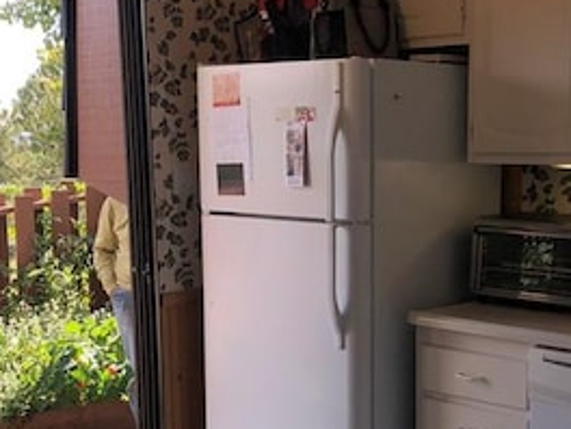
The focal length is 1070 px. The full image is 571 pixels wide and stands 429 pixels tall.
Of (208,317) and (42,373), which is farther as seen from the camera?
(42,373)

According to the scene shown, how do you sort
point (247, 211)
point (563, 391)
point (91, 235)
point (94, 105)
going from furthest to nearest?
point (91, 235), point (94, 105), point (247, 211), point (563, 391)

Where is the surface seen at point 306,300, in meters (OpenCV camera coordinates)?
(0.07, 0.27, 3.40)

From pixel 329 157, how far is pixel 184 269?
87 centimetres

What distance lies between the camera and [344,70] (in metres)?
3.23

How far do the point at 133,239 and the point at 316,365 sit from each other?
0.85 metres

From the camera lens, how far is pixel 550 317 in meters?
3.16

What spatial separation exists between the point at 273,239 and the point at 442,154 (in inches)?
24.1

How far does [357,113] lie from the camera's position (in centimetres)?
323

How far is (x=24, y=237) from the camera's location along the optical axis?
5266mm

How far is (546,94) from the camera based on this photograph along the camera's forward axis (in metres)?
3.26

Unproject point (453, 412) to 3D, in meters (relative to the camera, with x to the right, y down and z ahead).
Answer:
(0.52, 0.61, 3.24)

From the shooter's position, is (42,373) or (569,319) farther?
(42,373)

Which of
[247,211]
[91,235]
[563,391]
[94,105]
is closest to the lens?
[563,391]

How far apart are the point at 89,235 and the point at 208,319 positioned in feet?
6.15

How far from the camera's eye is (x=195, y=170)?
12.8 feet

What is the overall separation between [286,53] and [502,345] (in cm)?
123

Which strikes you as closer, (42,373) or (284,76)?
(284,76)

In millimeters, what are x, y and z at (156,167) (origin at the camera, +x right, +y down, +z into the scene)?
(-444, -157, 3793)

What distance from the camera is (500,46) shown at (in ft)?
11.1

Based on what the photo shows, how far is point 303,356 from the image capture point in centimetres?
342

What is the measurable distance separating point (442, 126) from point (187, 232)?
3.34 ft

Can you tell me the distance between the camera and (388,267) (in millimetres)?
3311
